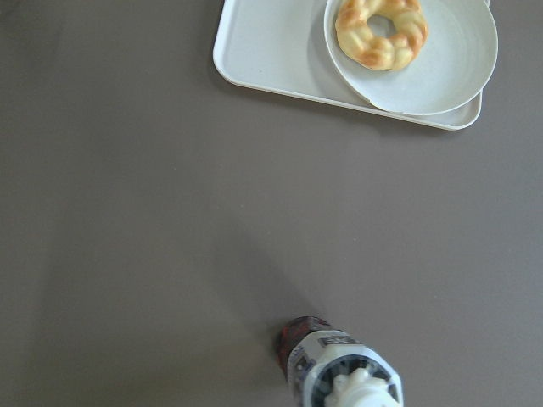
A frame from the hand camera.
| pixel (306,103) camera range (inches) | 18 |
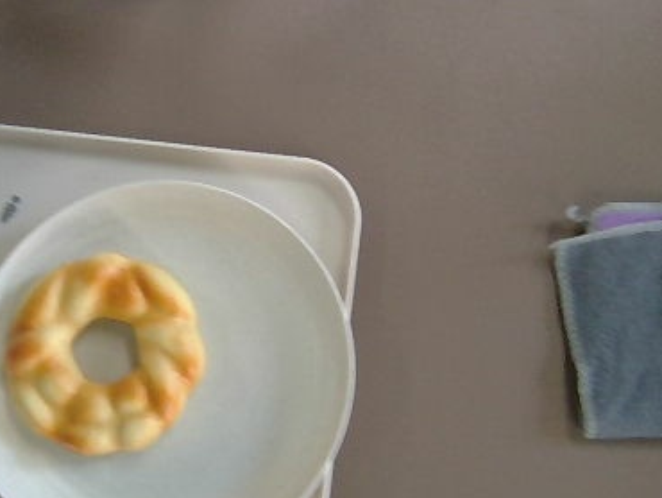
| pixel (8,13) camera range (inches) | 19 |
